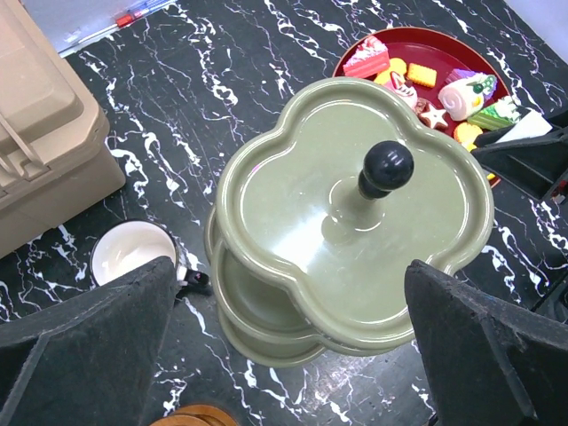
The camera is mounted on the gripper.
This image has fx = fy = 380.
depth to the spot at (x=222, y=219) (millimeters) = 259
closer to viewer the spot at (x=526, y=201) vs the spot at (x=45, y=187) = spot at (x=45, y=187)
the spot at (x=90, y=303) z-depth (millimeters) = 96
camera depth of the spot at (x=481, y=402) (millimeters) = 87
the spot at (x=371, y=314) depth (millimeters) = 260
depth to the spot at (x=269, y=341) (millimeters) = 347
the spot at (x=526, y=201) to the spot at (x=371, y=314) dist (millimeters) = 459
